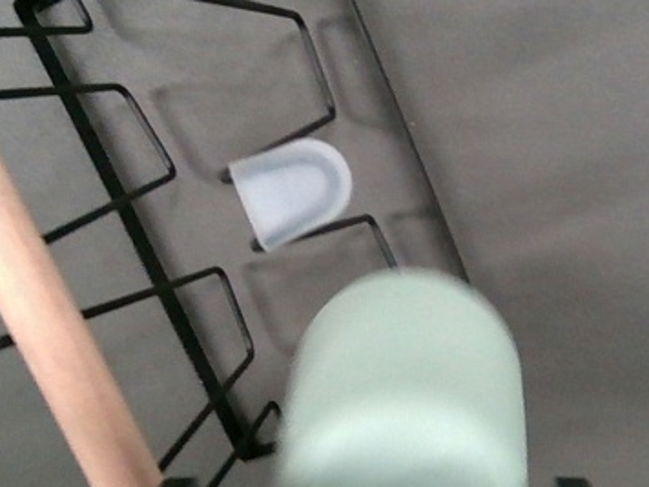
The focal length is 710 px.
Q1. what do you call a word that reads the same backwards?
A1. A palindrome

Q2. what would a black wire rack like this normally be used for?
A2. It's normally used for holding or drying things like cups and dishes.

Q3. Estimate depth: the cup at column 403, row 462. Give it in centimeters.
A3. 15 cm.

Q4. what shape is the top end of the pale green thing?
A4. It's rounded, like a dome.

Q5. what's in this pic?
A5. A black wire rack on a grey surface with a small whitish cup-like object on it, a blurry pale green object in front, and a light brown rod at the left.

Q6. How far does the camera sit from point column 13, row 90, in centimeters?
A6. 32 cm.

